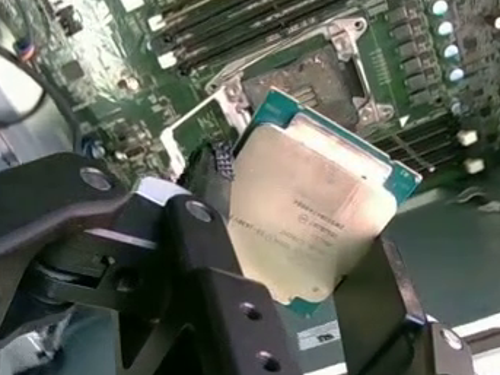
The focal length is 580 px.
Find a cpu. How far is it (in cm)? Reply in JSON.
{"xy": [309, 209], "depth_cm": 15.0}
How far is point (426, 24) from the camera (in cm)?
33.6
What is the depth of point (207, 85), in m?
0.356
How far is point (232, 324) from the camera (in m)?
0.085
